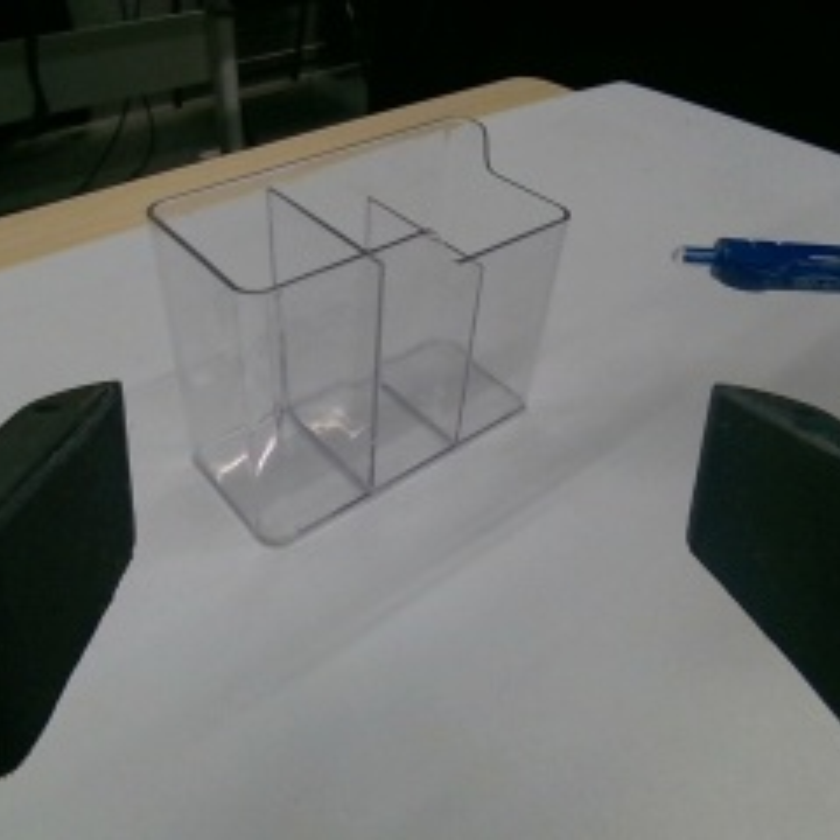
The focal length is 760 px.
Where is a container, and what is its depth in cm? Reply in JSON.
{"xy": [358, 369], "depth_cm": 22.8}
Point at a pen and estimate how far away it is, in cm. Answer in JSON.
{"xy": [831, 267], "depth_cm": 21.0}
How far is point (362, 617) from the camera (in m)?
0.237
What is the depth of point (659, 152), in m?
0.506
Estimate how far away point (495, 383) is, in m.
0.283
